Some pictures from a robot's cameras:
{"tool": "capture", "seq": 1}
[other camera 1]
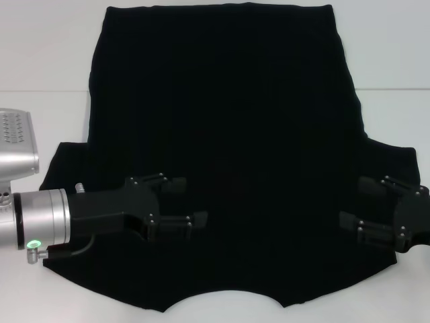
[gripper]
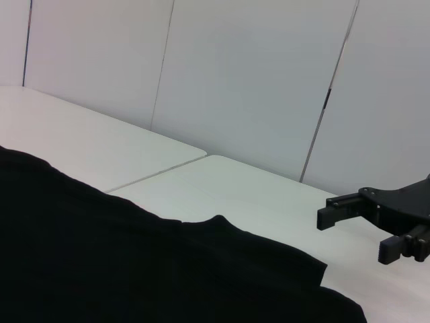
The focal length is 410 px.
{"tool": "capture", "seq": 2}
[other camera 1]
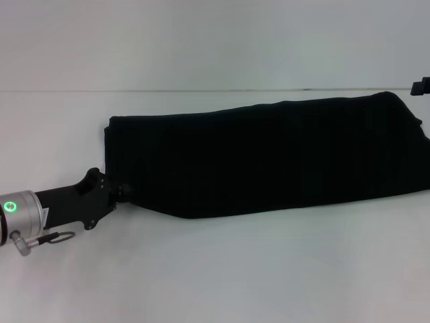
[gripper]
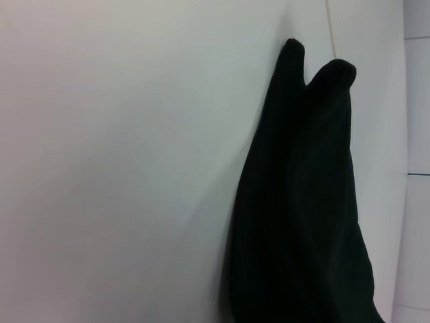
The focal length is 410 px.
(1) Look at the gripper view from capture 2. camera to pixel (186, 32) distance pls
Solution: Approximately 14.9 cm.
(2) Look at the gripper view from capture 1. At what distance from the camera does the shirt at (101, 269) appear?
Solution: Close to 40.8 cm.
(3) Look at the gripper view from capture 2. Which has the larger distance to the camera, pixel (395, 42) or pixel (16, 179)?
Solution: Pixel (395, 42) is further.
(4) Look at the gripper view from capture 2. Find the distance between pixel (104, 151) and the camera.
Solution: Roughly 11.5 cm from the viewpoint.
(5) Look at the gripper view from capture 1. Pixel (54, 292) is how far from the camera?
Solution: Looks like 36.1 cm.
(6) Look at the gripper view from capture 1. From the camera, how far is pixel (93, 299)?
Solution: 36.5 cm or so.
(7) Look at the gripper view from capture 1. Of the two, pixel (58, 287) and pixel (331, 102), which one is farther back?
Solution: Looks like pixel (331, 102).
